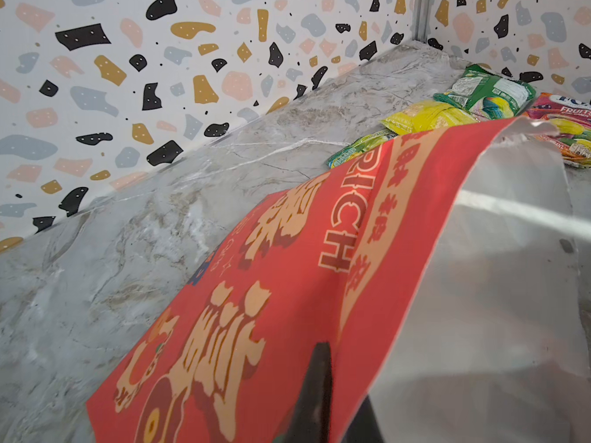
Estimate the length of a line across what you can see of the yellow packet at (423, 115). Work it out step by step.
Real size: about 13.1 cm
Edge pixels: (381, 122), (461, 109)
Size in the image = sqrt((461 - 381)^2 + (122 - 109)^2) = 81 px
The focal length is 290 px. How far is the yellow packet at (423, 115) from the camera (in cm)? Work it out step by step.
Distance = focal length * real size / size in the image = 290 * 13.1 / 81 = 46.9 cm
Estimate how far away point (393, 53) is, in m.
0.702
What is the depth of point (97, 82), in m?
0.425
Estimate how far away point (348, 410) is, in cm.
6.6
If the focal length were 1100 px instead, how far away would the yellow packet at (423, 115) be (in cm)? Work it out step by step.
Distance = focal length * real size / size in the image = 1100 * 13.1 / 81 = 177.9 cm
